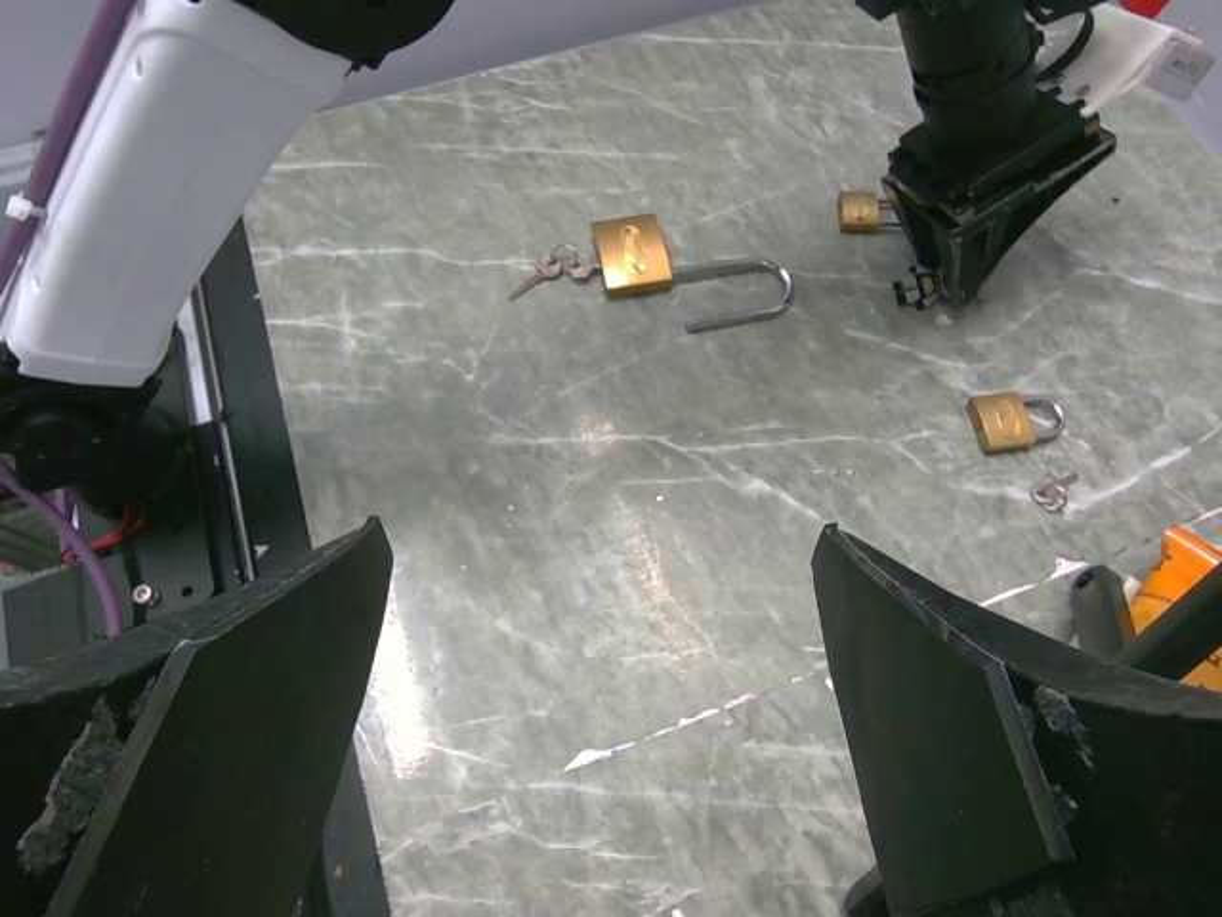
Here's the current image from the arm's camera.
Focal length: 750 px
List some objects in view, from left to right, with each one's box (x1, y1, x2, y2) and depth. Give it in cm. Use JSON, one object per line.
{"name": "small silver key", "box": [508, 254, 563, 302], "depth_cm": 51.7}
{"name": "small silver key", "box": [563, 252, 601, 283], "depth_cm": 51.7}
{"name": "brass padlock", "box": [592, 214, 674, 296], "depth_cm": 50.7}
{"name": "brass padlock", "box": [966, 392, 1065, 455], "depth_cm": 46.7}
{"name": "small silver key", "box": [1031, 472, 1081, 514], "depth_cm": 45.9}

